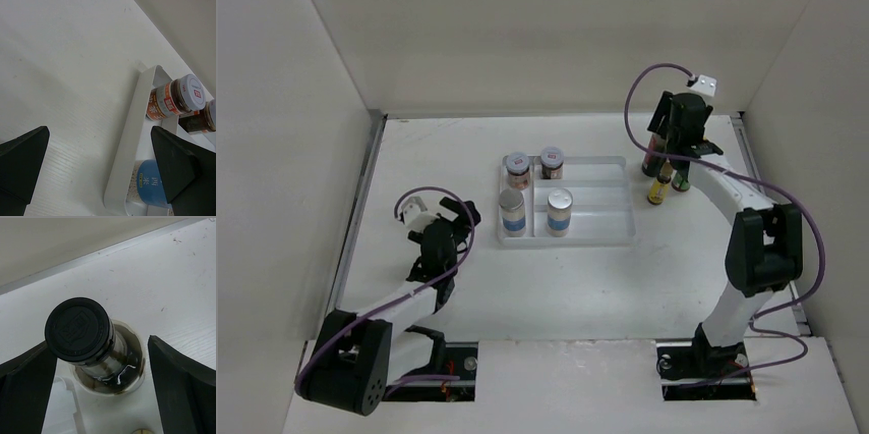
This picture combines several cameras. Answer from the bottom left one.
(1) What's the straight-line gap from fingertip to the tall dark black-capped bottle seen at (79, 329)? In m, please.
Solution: roughly 0.057m
